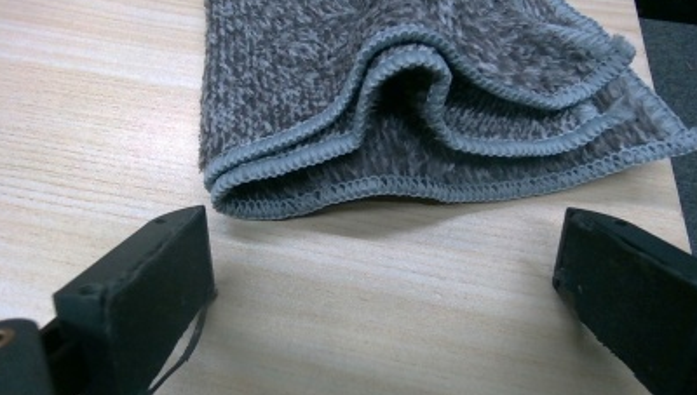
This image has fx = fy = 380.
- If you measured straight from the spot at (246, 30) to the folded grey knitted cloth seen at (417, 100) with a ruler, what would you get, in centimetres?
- ~6.7 centimeters
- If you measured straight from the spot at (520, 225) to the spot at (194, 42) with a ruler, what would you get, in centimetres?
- ~13.0 centimeters
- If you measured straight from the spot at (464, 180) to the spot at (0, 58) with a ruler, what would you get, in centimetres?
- ~16.9 centimeters
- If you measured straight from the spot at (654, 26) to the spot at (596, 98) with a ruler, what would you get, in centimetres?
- ~132.9 centimeters
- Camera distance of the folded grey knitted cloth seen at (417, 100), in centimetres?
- ~9.0 centimeters
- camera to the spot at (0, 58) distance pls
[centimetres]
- ~13.8 centimeters
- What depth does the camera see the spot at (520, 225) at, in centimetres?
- ~10.6 centimeters
